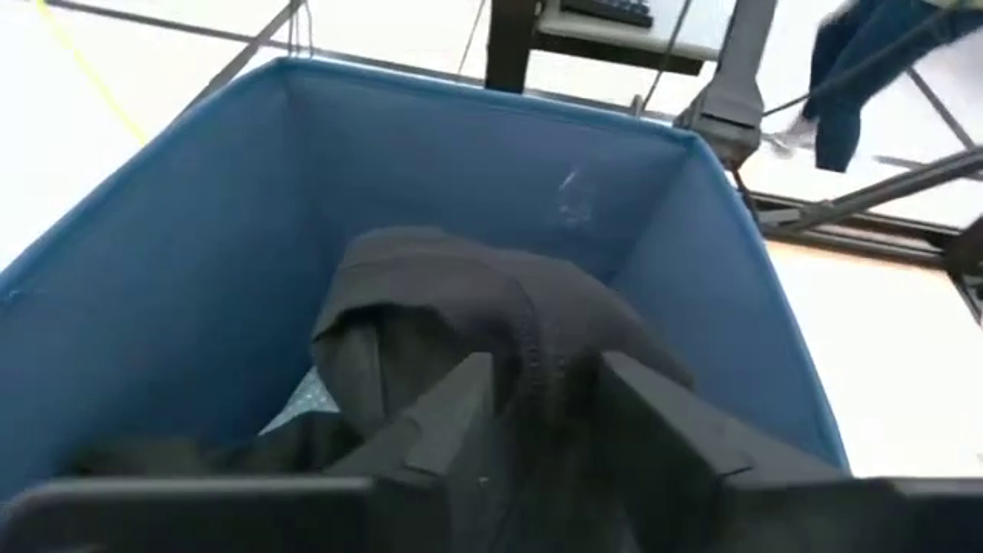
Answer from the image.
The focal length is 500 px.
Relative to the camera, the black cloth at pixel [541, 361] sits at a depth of 12 centimetres.
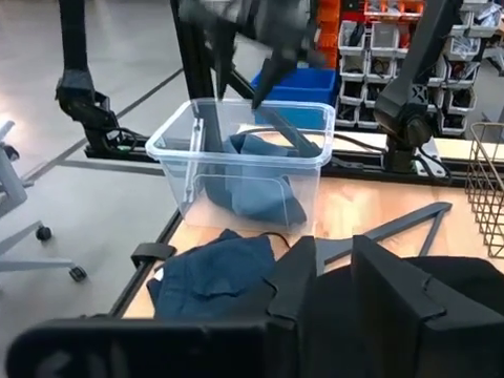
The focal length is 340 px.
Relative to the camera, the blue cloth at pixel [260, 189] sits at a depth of 48 centimetres.
